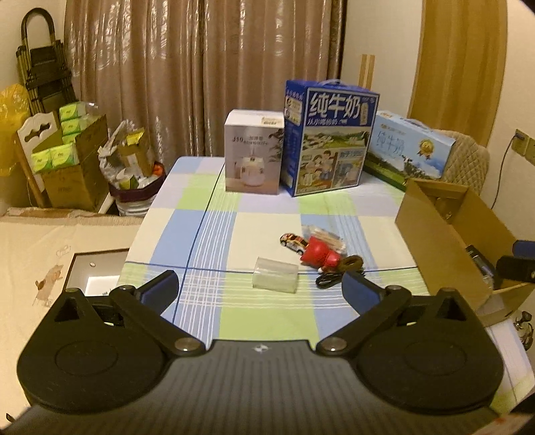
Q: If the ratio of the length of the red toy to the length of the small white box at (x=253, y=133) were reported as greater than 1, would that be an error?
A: Yes
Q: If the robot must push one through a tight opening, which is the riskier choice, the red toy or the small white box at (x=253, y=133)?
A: The small white box
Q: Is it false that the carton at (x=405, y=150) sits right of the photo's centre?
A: No
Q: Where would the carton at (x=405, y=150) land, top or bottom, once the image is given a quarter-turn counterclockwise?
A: Top
